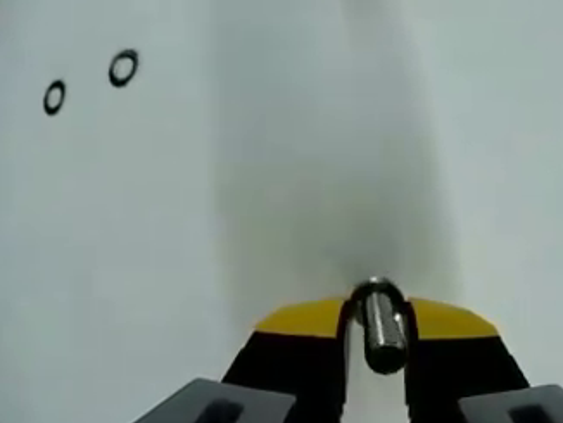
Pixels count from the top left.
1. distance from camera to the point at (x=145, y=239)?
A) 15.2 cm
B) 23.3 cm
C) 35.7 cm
A
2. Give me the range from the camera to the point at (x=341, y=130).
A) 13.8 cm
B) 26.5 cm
A
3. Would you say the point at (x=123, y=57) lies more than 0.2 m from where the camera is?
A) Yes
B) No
B
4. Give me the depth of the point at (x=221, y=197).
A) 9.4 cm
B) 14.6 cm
B
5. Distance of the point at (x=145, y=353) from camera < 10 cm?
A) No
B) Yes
A
